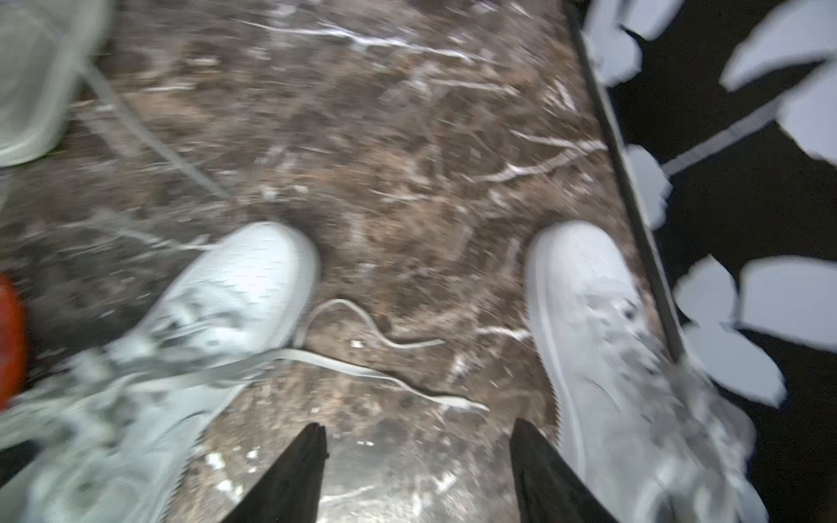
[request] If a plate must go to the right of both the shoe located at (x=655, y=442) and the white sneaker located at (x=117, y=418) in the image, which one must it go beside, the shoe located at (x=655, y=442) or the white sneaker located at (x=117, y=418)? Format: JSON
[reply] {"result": "the shoe"}
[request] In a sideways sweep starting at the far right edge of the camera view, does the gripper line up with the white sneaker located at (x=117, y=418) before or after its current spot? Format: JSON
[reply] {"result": "after"}
